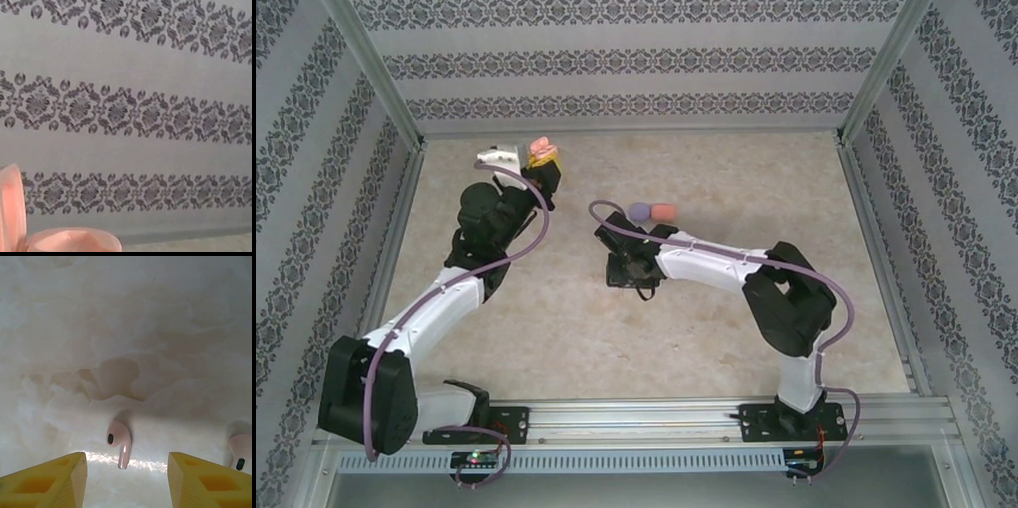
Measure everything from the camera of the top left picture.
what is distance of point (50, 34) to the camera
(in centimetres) 48.0 cm
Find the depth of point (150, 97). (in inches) 23.7 in
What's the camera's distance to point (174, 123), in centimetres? 65.0 cm
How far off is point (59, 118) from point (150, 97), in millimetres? 137 mm
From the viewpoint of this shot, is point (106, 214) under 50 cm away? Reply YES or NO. NO
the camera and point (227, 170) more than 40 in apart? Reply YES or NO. NO
